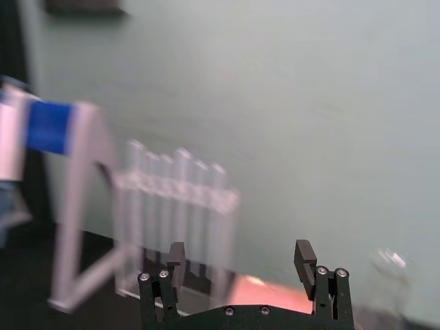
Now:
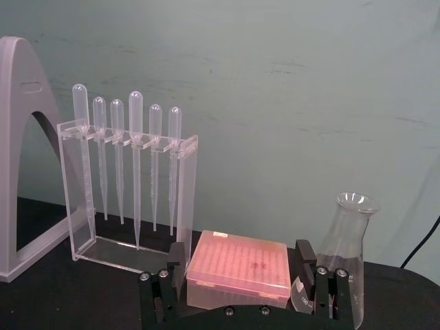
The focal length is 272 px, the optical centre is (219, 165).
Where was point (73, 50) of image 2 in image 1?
[125, 95]
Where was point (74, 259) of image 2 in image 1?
[119, 293]
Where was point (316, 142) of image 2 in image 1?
[353, 183]
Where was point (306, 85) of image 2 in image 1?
[342, 128]
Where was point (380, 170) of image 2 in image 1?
[423, 214]
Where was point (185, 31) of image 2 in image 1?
[225, 78]
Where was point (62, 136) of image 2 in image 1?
[120, 186]
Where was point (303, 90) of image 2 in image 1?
[339, 132]
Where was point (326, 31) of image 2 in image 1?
[361, 77]
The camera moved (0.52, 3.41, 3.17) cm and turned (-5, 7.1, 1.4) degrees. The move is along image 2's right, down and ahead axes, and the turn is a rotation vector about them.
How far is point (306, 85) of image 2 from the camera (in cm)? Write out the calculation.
Match in image 1: (342, 128)
Lens distortion: small
Corrected for the turn = (342, 128) rotated by (5, -7.1, -1.4) degrees = (304, 103)
Disparity in y = 103 - 85 = 18 px
Pixels from centre = 103 - 165 = -62 px
Depth = (focal length * move down - pixels from centre * move ahead) / disparity = (272 * 3.41 - (-62) * 3.17) / 18 = (927.52 - (-196.54)) / 18 = 1124.06 / 18 = 62.4 cm
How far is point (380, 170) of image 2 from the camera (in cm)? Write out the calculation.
Match in image 1: (423, 214)
Lens distortion: small
Corrected for the turn = (423, 214) rotated by (5, -7.1, -1.4) degrees = (374, 183)
Disparity in y = 183 - 170 = 13 px
Pixels from centre = 183 - 165 = 18 px
Depth = (focal length * move down - pixels from centre * move ahead) / disparity = (272 * 3.41 - 18 * 3.17) / 13 = (927.52 - 57.06) / 13 = 870.46 / 13 = 67.0 cm
